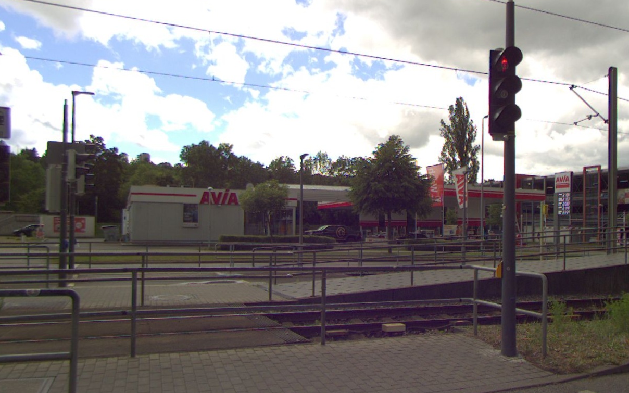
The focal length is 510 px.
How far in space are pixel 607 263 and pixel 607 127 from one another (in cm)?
676

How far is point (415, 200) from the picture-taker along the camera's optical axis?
35379 mm

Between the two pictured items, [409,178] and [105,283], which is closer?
[105,283]

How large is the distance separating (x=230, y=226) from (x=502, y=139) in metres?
37.9

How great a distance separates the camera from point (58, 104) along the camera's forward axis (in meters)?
11.7

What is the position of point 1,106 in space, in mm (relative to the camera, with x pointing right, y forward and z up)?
(-5025, 8599, 1368)

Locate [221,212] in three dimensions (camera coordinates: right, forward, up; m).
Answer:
(-7.51, 42.16, -1.28)

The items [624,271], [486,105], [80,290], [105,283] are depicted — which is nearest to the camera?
[486,105]

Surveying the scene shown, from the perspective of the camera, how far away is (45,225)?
60886 mm

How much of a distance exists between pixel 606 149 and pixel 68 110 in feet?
59.6

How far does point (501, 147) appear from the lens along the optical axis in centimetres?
576

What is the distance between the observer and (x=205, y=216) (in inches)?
1641

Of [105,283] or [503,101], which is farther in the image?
[105,283]

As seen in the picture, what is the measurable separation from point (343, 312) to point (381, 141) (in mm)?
27224

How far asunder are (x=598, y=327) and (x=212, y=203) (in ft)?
123

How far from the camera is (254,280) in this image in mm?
12725

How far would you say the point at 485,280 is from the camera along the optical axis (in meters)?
12.1

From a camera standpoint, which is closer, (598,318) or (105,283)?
(598,318)

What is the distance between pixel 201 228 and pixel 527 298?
111 ft

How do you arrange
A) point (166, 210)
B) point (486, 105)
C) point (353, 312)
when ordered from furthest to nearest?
point (166, 210), point (353, 312), point (486, 105)

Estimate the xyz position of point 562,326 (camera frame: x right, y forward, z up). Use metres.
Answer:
(3.47, 6.93, -1.74)

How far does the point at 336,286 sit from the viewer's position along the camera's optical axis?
11203 millimetres

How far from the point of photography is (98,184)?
81107 mm
